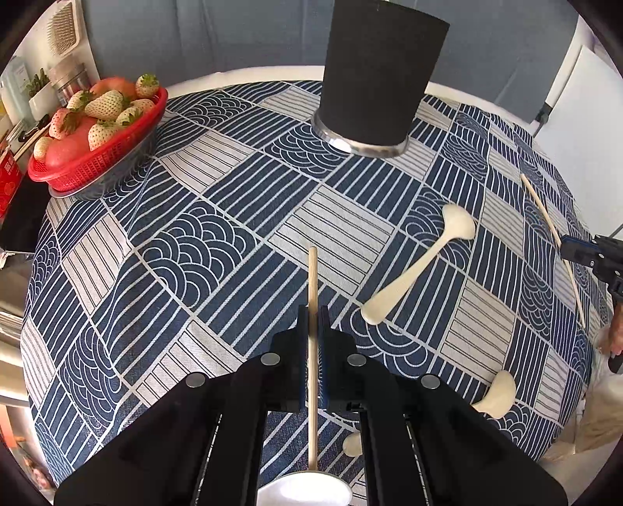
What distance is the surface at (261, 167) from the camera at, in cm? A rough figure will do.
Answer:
Roughly 20 cm.
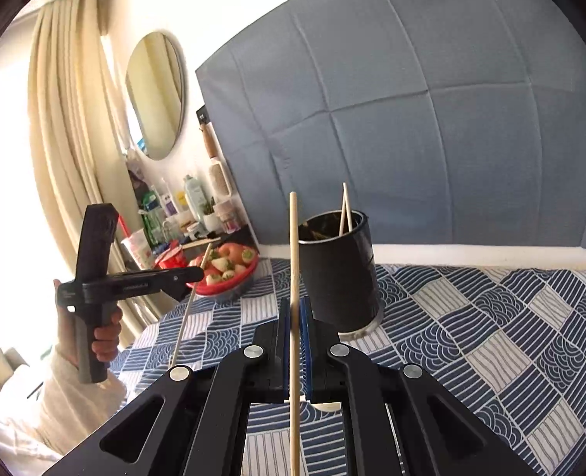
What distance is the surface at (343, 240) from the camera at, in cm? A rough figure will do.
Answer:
Roughly 26 cm.
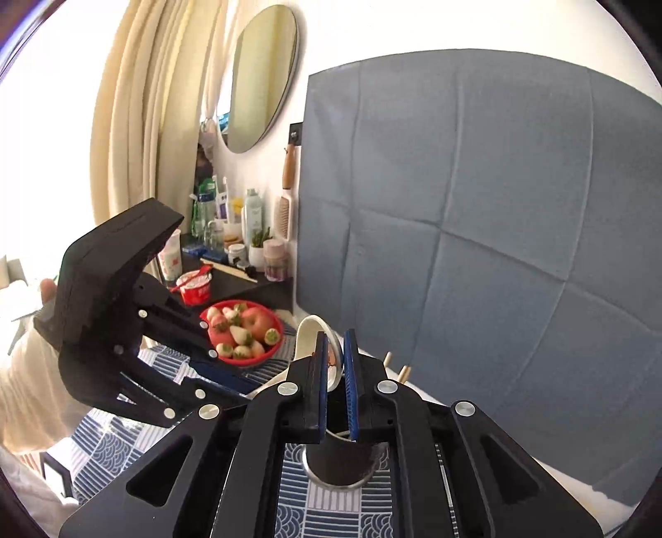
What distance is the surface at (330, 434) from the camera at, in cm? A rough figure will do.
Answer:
Roughly 21 cm.
